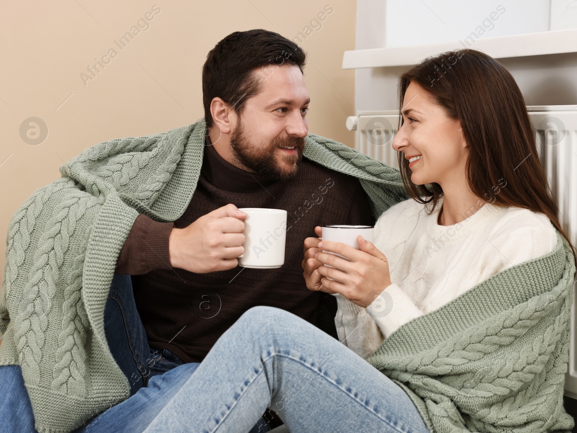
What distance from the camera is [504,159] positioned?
44.8 inches

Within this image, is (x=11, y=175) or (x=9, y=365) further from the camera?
(x=11, y=175)

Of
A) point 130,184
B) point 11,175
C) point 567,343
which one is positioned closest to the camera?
point 567,343

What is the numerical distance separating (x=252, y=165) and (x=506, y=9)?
0.93 m

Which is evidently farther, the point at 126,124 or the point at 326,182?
the point at 126,124

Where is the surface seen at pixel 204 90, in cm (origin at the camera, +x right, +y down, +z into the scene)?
(-22, -33, 152)

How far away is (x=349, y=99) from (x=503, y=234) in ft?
3.67

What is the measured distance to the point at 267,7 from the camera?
1.92m

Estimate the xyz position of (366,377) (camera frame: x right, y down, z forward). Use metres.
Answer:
(0.13, 0.26, 0.94)

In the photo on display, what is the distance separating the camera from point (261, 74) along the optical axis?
138 centimetres

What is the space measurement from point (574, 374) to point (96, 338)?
38.6 inches

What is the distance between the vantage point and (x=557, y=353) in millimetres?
1053

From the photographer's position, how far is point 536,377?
1.02 m

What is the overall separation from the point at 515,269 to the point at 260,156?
632mm

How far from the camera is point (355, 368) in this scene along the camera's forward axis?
94 centimetres

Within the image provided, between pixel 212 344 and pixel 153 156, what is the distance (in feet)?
1.50

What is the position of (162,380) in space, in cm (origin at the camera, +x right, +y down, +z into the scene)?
(-26, 34, 120)

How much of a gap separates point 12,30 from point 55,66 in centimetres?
14

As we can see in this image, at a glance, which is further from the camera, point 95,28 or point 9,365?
point 95,28

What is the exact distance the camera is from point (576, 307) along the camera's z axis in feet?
3.94

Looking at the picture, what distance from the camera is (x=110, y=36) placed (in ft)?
5.59

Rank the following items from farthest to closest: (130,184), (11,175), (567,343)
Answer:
(11,175) → (130,184) → (567,343)

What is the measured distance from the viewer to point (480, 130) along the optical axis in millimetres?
1136
